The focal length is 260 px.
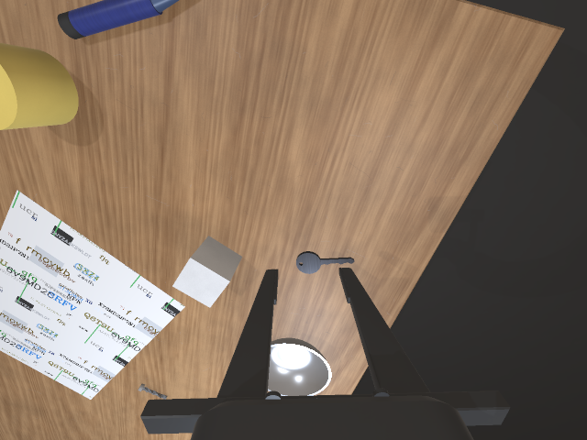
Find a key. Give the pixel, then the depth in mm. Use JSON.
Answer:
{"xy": [315, 261], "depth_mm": 262}

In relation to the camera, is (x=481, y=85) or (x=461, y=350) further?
(x=461, y=350)

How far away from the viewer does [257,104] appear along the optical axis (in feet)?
0.683

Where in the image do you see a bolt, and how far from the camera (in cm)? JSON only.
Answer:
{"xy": [151, 391], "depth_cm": 38.5}

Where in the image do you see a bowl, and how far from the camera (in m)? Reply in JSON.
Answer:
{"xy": [297, 368], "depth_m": 0.332}

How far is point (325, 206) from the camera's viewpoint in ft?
0.785

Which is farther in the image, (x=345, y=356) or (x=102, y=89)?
(x=345, y=356)

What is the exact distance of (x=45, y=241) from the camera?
11.41 inches

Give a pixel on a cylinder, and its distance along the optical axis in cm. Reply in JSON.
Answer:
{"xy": [34, 89], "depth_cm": 18.5}

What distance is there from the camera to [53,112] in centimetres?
20.5

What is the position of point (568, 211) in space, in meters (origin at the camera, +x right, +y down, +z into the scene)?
(1.063, -0.034, 0.997)

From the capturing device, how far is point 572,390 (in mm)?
1390

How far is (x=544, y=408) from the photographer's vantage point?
1472mm

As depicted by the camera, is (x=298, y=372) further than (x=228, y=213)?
Yes

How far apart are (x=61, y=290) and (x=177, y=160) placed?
0.246 m

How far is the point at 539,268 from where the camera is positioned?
1109mm

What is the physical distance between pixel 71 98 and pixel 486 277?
1.453 meters

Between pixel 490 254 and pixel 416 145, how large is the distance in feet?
3.881

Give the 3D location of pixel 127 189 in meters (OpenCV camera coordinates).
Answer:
(-0.162, -0.030, 0.252)

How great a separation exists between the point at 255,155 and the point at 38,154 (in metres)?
0.211

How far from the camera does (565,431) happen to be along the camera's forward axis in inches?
60.52

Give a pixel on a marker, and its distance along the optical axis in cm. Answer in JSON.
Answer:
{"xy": [109, 16], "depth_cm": 18.0}

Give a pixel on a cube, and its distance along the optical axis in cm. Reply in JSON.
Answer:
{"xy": [208, 271], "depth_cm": 23.3}
